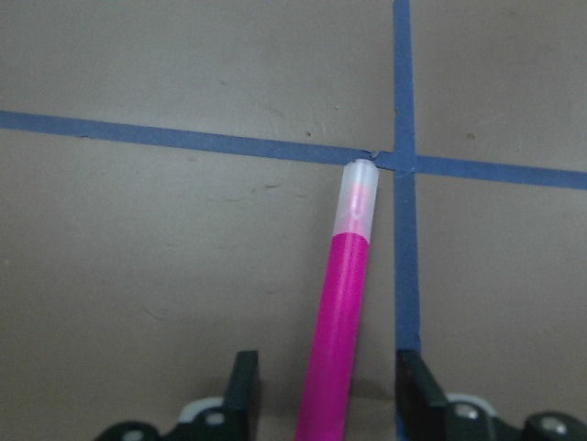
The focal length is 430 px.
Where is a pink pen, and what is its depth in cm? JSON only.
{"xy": [325, 400], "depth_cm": 14.6}
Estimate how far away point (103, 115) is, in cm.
20.7
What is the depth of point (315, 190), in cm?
19.4
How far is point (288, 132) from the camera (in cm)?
20.7
